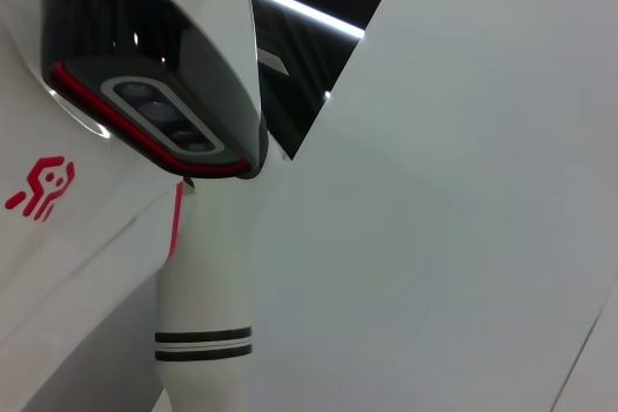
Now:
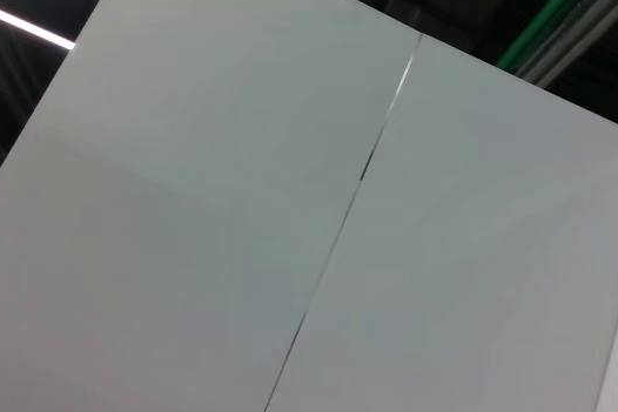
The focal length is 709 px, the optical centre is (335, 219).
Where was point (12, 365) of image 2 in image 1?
[292, 351]
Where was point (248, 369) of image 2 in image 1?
[520, 384]
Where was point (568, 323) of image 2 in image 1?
out of view
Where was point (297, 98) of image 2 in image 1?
[591, 87]
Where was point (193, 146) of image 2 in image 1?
[471, 142]
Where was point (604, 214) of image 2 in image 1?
out of view
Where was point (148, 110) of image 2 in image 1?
[427, 106]
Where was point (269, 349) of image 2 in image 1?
[545, 366]
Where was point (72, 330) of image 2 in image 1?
[346, 323]
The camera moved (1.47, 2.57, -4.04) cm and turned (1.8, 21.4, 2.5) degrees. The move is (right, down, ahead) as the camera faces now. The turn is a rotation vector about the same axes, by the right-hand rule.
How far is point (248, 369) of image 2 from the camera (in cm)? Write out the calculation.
In image 1: (520, 384)
Lens distortion: small
Without the rotation = (520, 384) rotated by (-1.8, -21.4, -2.5) degrees = (259, 401)
Disparity in y = 401 - 369 = 32 px
Pixels from centre = 401 - 219 = 182 px
Depth = (focal length * move down - pixels from centre * move ahead) / disparity = (709 * 2.57 - 182 * (-4.04)) / 32 = (1822.13 - (-735.28)) / 32 = 2557.41 / 32 = 79.9 cm
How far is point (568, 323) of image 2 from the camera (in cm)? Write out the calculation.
In image 1: out of view, so can't triangulate
Depth ≈ 89.5 cm
